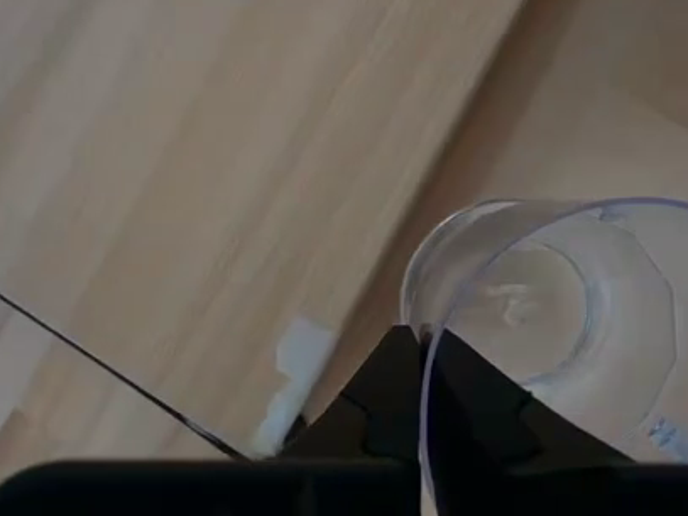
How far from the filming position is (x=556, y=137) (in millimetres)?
194

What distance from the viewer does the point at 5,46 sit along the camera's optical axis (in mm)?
165

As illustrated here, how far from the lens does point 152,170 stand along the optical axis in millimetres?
158

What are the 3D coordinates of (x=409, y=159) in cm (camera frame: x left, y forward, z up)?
(-2.1, 17.6, 3.2)

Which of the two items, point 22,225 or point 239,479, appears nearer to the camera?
point 239,479

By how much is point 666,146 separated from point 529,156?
48 millimetres

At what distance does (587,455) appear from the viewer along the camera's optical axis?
5.7 centimetres

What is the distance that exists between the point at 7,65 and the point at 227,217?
8.1 centimetres

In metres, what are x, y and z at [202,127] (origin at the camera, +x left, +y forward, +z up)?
(0.040, 0.156, 0.036)

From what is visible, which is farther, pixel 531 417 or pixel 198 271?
pixel 198 271

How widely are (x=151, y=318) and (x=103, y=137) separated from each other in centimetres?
5.4

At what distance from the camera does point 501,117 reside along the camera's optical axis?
0.20m

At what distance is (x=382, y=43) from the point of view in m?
0.15

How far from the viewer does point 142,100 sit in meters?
0.16

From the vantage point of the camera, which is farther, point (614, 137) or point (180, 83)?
point (614, 137)

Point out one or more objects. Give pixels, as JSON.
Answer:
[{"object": "small clear glass cup", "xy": [619, 325]}]

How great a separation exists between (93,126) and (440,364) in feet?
0.42

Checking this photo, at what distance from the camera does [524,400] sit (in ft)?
0.23
